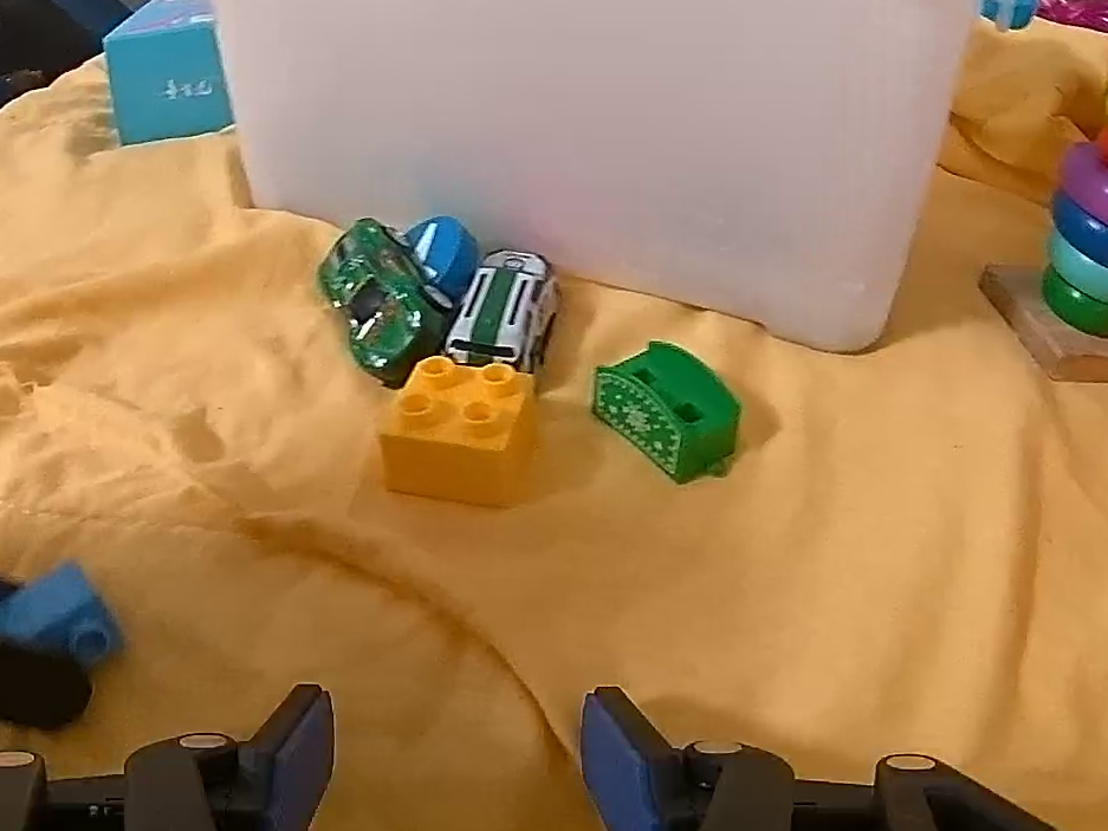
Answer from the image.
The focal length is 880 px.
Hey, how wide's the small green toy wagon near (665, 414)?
3.9 centimetres

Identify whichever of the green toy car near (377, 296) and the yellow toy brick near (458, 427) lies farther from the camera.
The green toy car is deeper.

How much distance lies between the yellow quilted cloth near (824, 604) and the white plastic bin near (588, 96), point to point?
Estimated: 15.7 centimetres.

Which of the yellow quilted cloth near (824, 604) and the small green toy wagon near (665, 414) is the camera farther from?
I think the small green toy wagon.

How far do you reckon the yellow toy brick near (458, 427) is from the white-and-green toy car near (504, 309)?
Around 5.0 centimetres.

